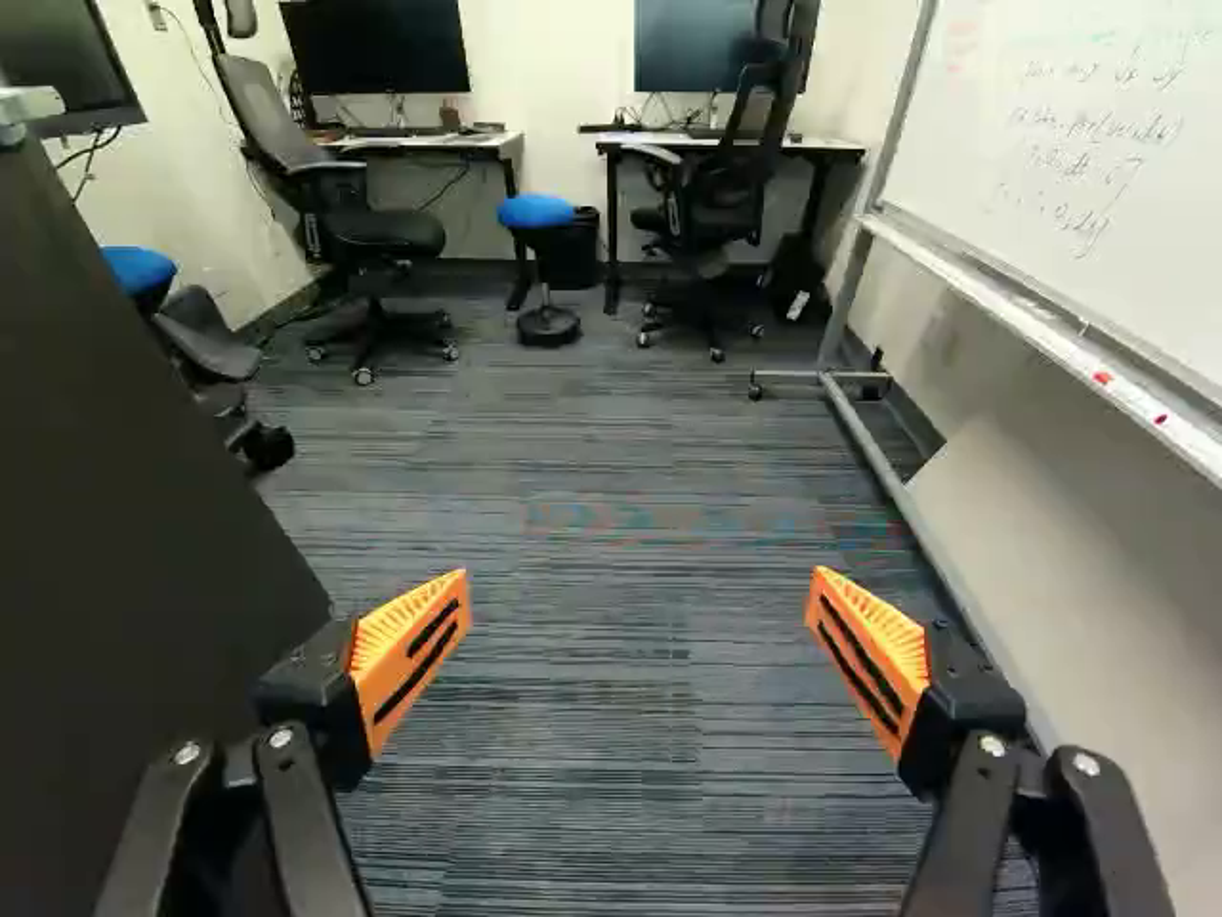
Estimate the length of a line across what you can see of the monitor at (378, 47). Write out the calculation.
Real size ≈ 79.8 cm
Edge pixels: (293, 47), (463, 47)
Size in the image = 463 - 293 = 170 px
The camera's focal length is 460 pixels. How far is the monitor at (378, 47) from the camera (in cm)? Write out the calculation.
Distance from the camera = focal length * real size / size in the image = 460 * 79.8 / 170 = 215.9 cm
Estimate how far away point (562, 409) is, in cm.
181.0
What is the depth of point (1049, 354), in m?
0.76
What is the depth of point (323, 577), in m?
1.20
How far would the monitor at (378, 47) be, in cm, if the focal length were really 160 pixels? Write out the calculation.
Distance from the camera = focal length * real size / size in the image = 160 * 79.8 / 170 = 75.1 cm
